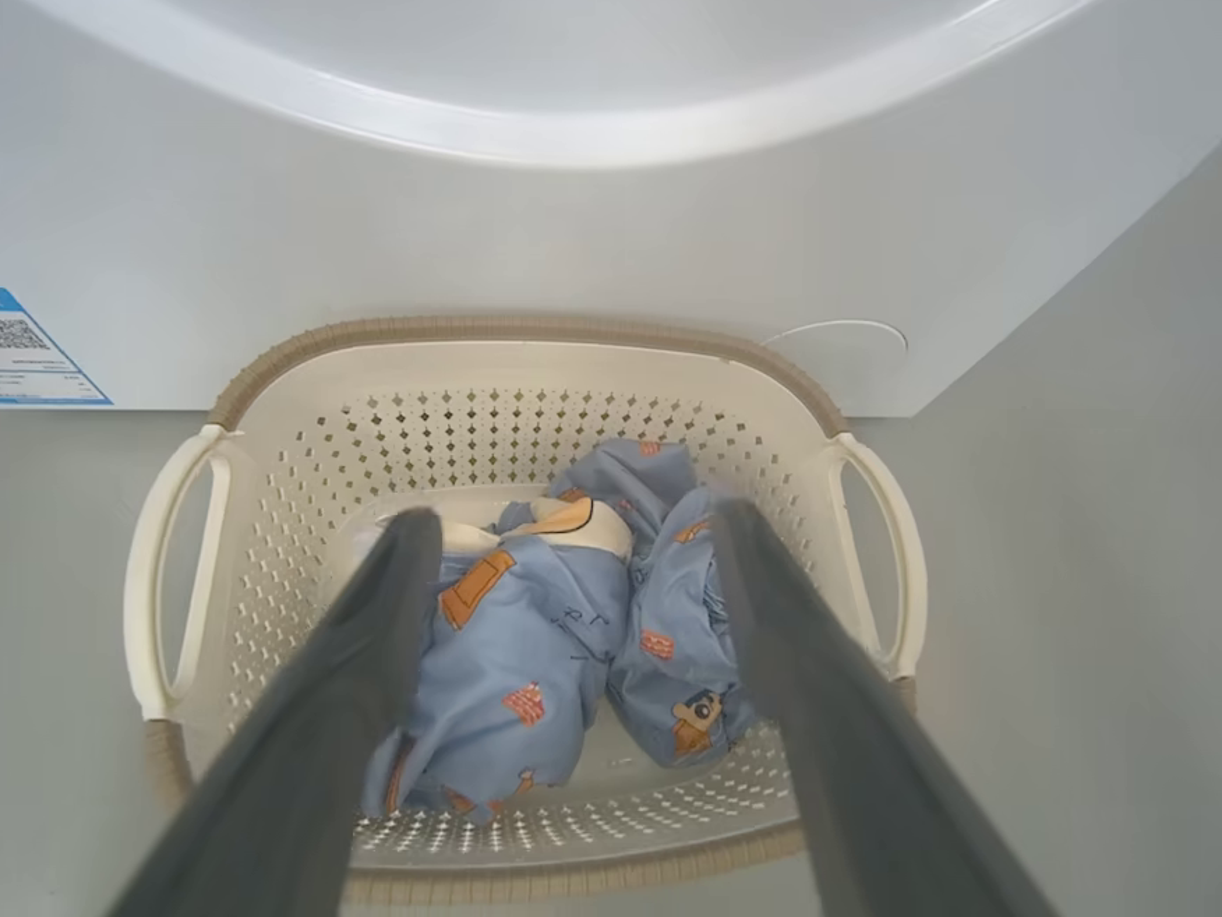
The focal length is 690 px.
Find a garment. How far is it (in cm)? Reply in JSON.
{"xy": [526, 612], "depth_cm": 28.0}
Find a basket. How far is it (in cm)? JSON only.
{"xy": [391, 416], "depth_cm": 35.4}
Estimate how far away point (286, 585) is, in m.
0.33
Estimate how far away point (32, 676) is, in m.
0.33
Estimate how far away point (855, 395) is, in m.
0.45
